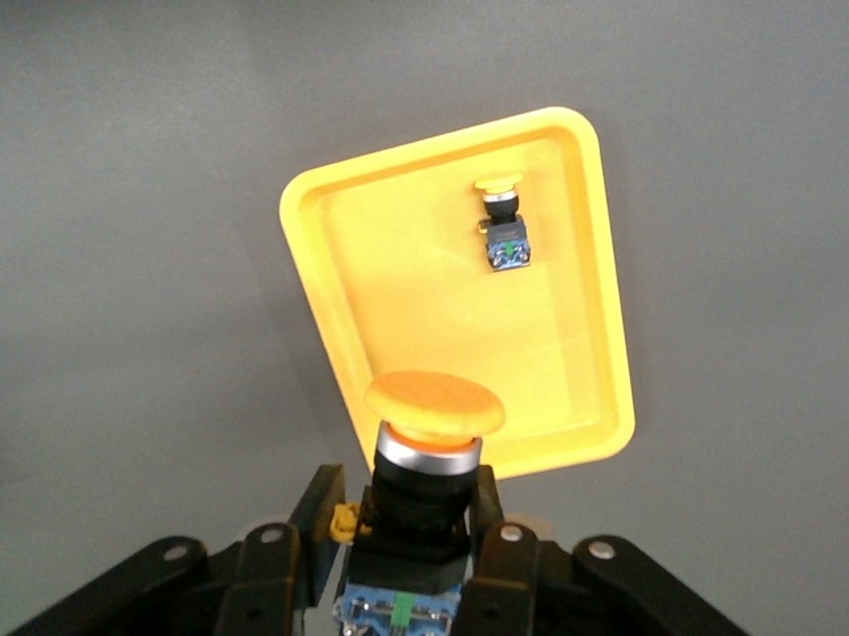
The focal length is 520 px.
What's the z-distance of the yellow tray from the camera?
47.8 cm
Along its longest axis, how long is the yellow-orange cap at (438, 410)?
3.8 cm
